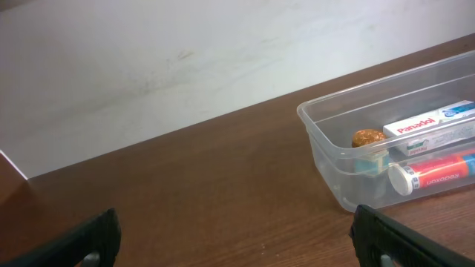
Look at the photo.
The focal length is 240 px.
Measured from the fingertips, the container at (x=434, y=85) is 39.0 cm away.
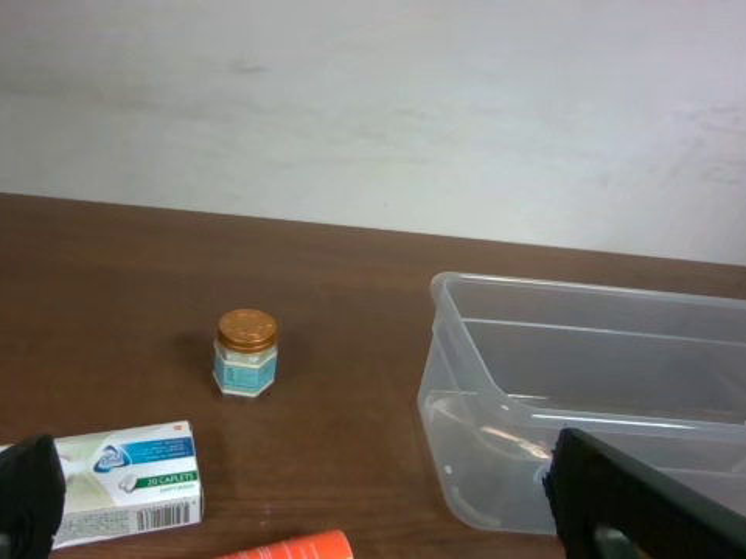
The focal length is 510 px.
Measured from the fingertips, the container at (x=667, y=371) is 38.7 cm away.
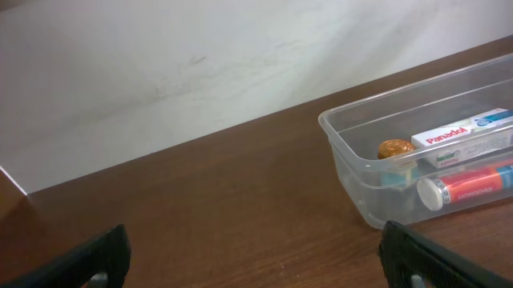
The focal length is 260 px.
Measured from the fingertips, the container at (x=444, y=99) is 37.0 cm away.
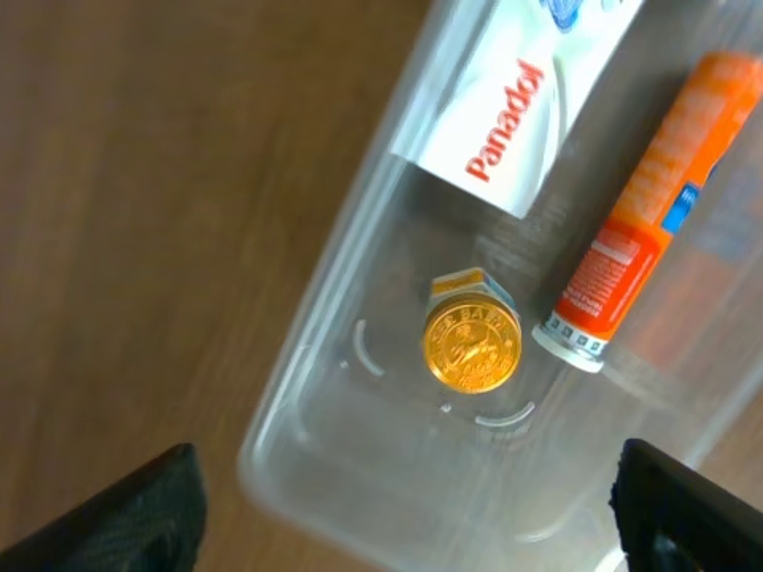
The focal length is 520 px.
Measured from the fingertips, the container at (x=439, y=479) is 20.3 cm away.
